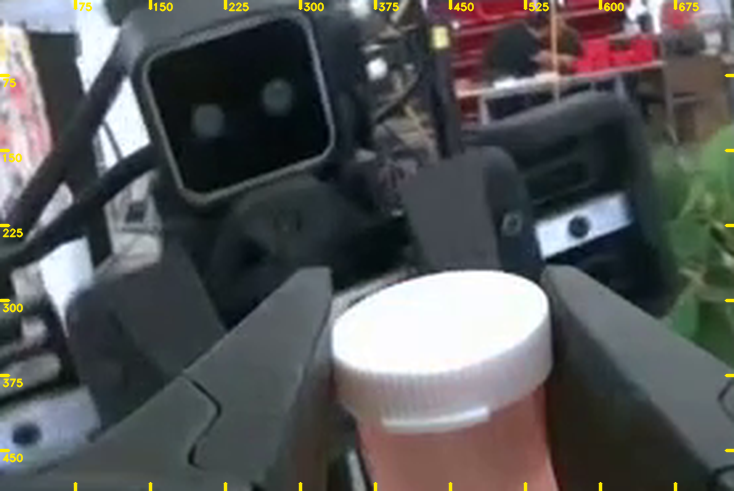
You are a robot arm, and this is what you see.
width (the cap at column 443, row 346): 0.02 meters.
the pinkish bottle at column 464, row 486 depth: 0.09 meters.
